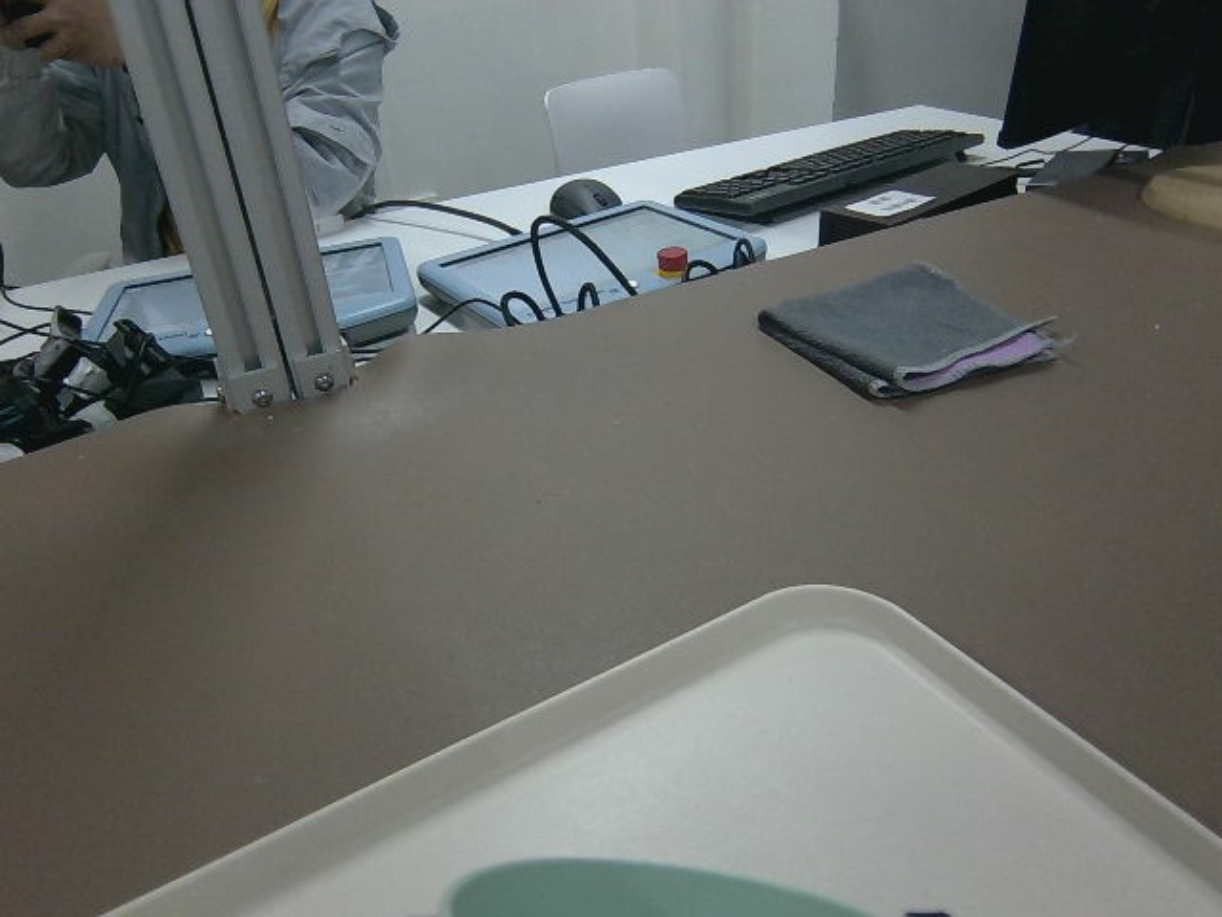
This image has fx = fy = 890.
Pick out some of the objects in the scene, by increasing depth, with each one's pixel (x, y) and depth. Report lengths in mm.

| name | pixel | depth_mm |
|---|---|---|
| white plastic tray | [827, 742] | 272 |
| gray folded cloth | [911, 329] | 498 |
| black monitor | [1146, 73] | 850 |
| black box | [944, 188] | 888 |
| black keyboard | [774, 191] | 1045 |
| black computer mouse | [571, 199] | 1091 |
| white chair | [627, 115] | 1767 |

